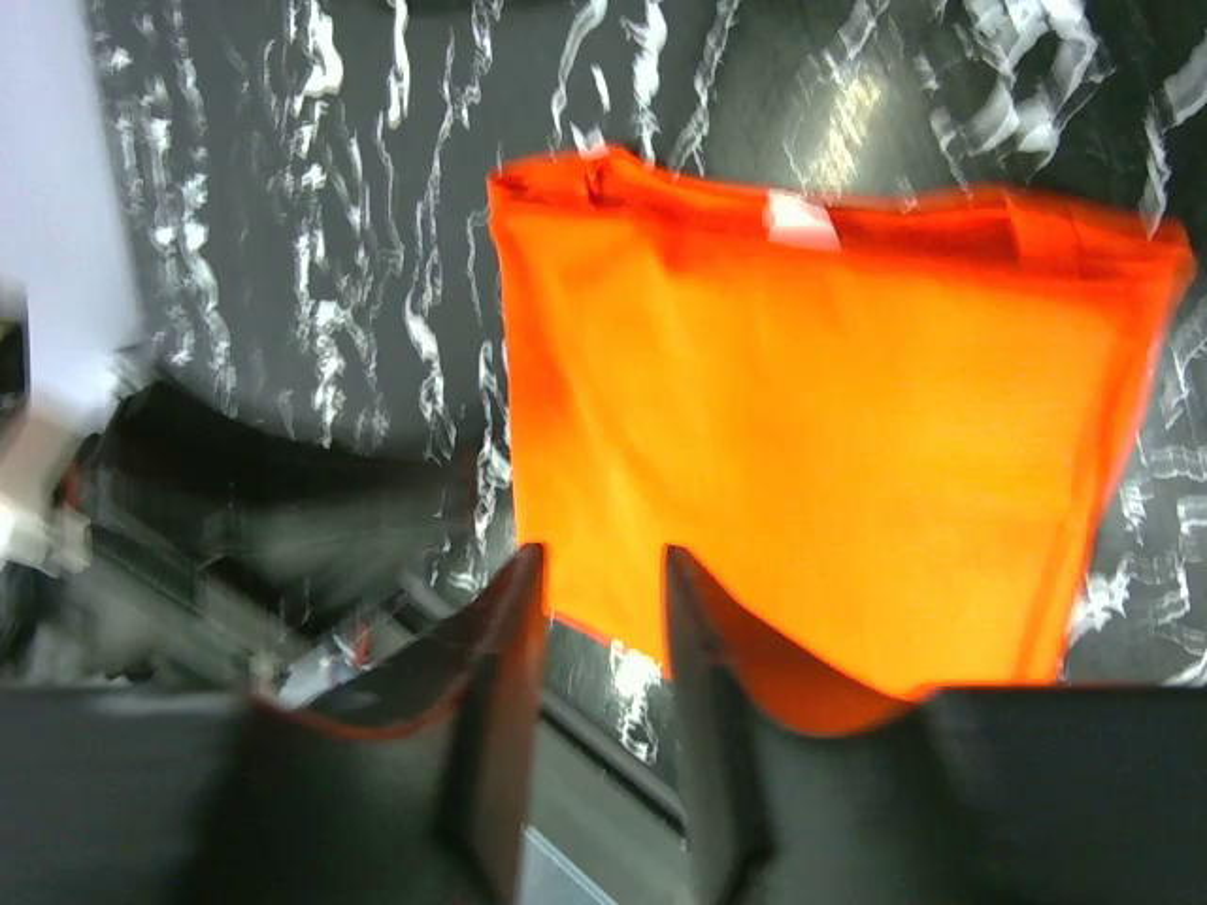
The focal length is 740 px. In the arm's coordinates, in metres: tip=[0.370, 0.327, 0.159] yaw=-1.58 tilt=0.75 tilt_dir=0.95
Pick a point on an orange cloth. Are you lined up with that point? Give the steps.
Orange cloth: at (881, 428)
Where the gripper would land if lowered vertically: (834, 383)
Error right in the picture ≈ 0.016 m
Error up in the picture ≈ -0.013 m
Picture right, in the arm's axes = (cos(yaw), sin(yaw)) = (cos(-1.58), sin(-1.58)) = (-0.009, -1.000)
Picture up, in the arm's axes = (-sin(yaw), cos(yaw)) = (1.000, -0.009)
Move = error right × picture right + error up × picture up = 0.016 × (-0.009, -1.000) + (-0.013) × (1.000, -0.009) = (-0.013, -0.016) m
Goal = tip + move = (0.370, 0.327) + (-0.013, -0.016) = (0.357, 0.311) m
Distance to move = √((-0.013)² + (-0.016)²) = 0.021 m
Lined up (within 0.02 m)? 0.021 ≥ 0.02, so no
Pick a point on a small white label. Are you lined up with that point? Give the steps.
Small white label: at (798, 221)
Where the gripper would land if lowered vertically: (834, 383)
Error right in the picture ≈ -0.023 m
Error up in the picture ≈ 0.046 m
Picture right, in the arm's axes = (cos(yaw), sin(yaw)) = (cos(-1.58), sin(-1.58)) = (-0.009, -1.000)
Picture up, in the arm's axes = (-sin(yaw), cos(yaw)) = (1.000, -0.009)
Move = error right × picture right + error up × picture up = -0.023 × (-0.009, -1.000) + 0.046 × (1.000, -0.009) = (0.046, 0.023) m
Goal = tip + move = (0.370, 0.327) + (0.046, 0.023) = (0.416, 0.350) m
Distance to move = √(0.046² + 0.023²) = 0.051 m
Lined up (within 0.02 m)? 0.051 ≥ 0.02, so no
